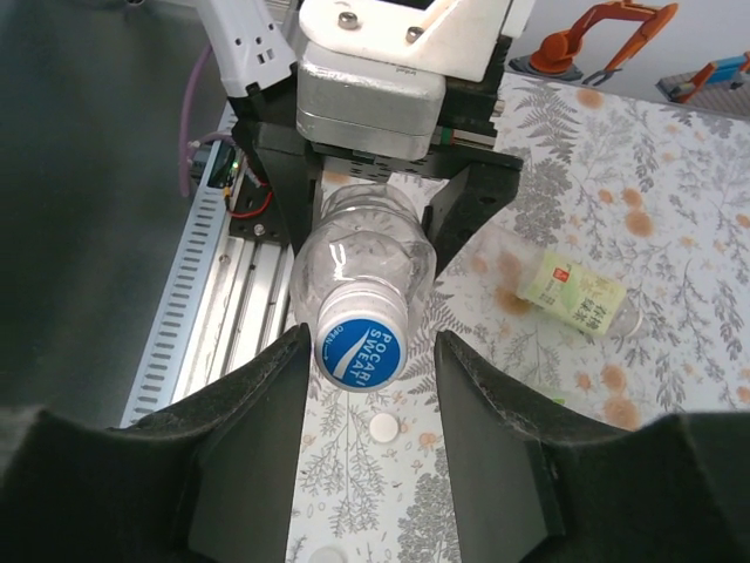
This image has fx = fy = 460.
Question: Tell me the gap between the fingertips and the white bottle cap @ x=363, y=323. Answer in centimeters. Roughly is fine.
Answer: 1 cm

